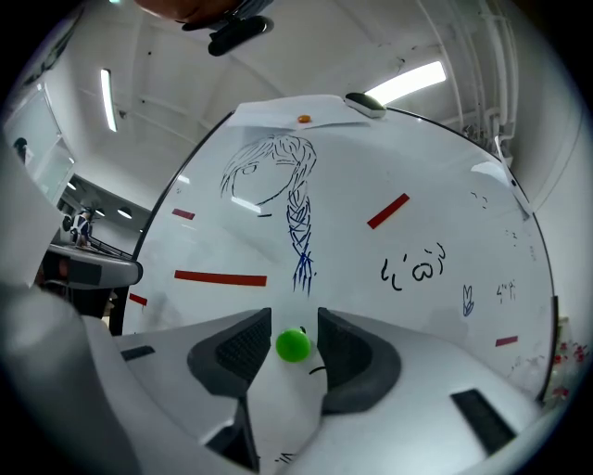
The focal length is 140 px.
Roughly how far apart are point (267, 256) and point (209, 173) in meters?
0.202

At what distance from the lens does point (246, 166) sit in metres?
0.208

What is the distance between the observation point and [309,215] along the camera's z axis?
15.6 centimetres

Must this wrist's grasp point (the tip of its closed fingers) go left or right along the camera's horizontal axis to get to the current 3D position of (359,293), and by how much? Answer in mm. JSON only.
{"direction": "right", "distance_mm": 65}

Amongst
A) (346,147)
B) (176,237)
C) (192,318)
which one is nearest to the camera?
(192,318)

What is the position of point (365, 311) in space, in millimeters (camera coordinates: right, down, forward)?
(62, 65, 110)

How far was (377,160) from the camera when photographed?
0.184 metres

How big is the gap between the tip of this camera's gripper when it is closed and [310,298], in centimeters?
2.5

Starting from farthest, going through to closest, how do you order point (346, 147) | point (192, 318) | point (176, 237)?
point (346, 147), point (176, 237), point (192, 318)

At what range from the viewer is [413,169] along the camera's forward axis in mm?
172

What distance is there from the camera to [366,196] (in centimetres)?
15.9

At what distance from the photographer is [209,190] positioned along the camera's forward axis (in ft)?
0.645

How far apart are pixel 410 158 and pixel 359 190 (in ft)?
0.473

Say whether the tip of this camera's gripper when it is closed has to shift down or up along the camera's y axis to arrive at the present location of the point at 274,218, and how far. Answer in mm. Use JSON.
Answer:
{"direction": "up", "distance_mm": 77}

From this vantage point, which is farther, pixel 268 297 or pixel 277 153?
pixel 277 153

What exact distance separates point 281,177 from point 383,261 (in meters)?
0.164

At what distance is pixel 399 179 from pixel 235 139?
0.326 metres

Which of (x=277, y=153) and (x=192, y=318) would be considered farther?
(x=277, y=153)

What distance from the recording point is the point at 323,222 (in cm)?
15.0

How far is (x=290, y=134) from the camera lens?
0.775ft

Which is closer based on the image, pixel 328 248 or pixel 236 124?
pixel 328 248

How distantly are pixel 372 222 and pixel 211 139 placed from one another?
1.341 feet

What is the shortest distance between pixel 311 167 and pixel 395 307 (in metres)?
0.198

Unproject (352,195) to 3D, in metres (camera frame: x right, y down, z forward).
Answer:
(0.069, -0.054, 0.161)

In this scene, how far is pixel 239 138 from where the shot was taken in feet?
0.841

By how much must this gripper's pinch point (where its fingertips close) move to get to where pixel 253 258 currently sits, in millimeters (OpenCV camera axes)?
(-38, -33, 36)

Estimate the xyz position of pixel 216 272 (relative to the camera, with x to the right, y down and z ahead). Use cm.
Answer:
(-8.8, 3.7, 14.1)
